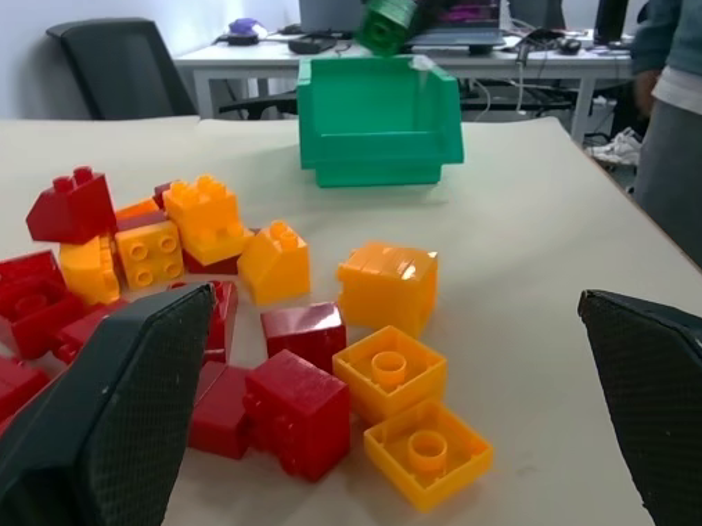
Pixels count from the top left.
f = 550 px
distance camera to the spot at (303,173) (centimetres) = 51.2
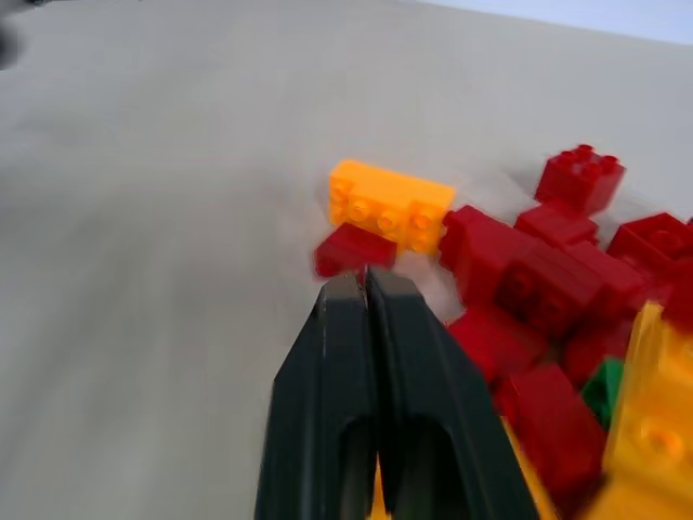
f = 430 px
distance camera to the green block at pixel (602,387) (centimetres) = 13.1
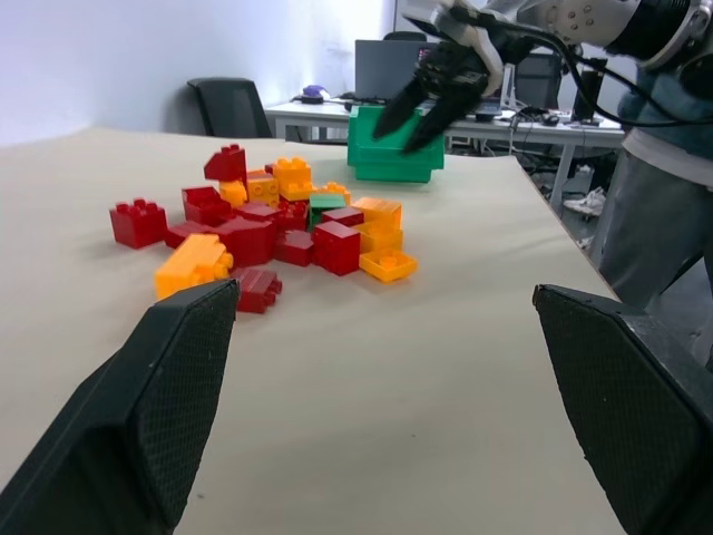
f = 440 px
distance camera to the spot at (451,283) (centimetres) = 34.4
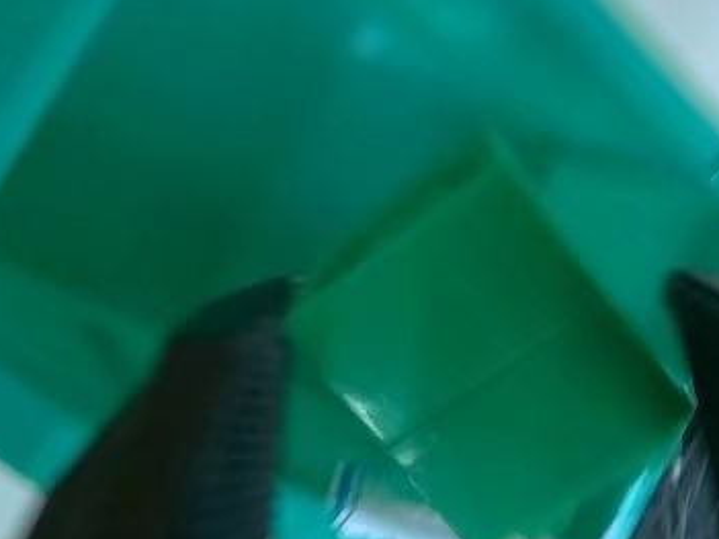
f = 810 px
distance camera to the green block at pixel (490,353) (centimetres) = 10.1
